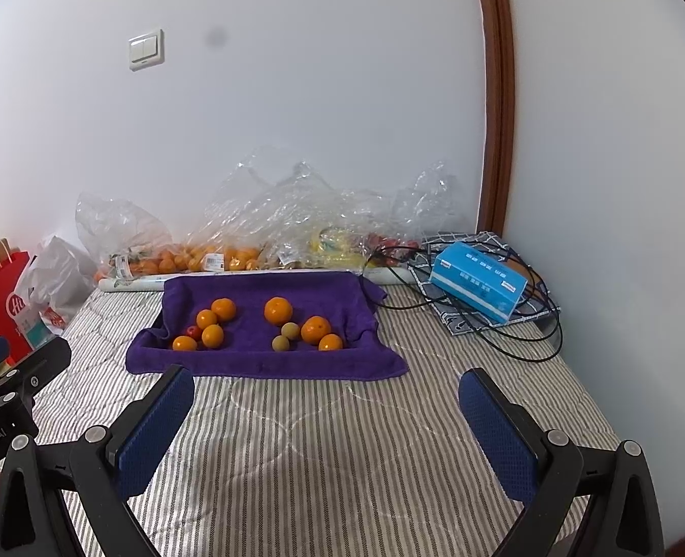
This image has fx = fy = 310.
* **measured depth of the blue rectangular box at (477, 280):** 467 millimetres
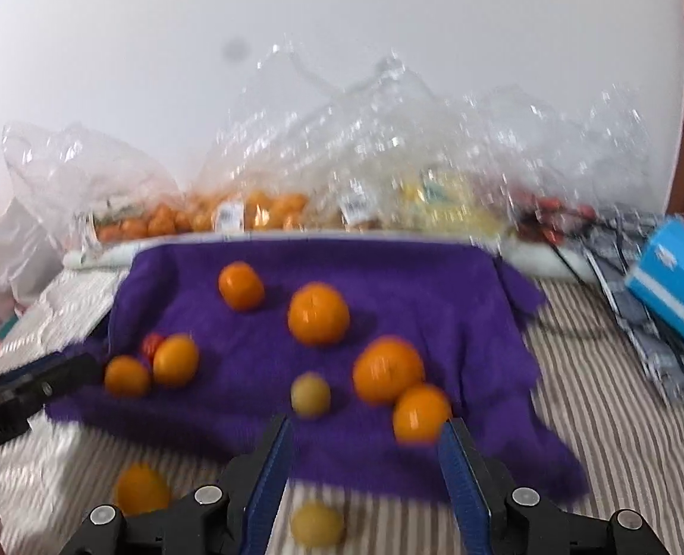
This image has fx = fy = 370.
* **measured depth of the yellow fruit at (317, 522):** 143 millimetres
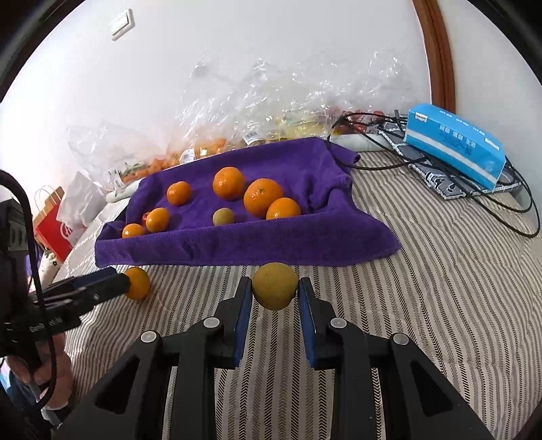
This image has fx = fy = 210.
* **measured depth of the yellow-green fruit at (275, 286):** 110 millimetres
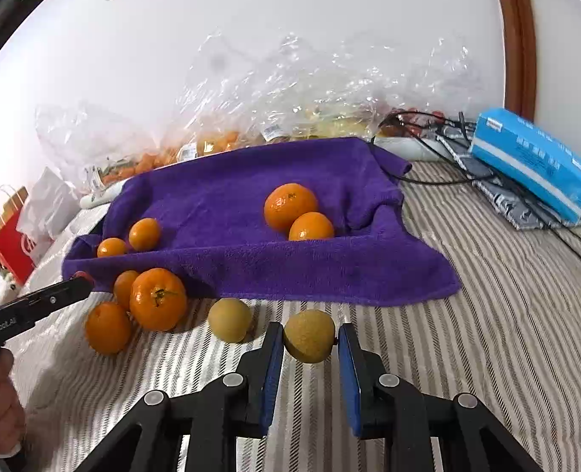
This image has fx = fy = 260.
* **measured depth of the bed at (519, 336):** 108 millimetres
